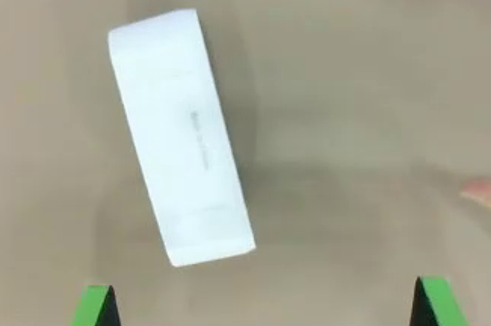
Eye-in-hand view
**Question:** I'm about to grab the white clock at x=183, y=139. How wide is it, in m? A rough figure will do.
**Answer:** 0.05 m.

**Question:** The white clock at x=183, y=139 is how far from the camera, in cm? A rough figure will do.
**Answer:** 27 cm.

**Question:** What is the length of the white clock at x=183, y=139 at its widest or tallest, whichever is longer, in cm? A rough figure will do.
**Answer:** 13 cm.

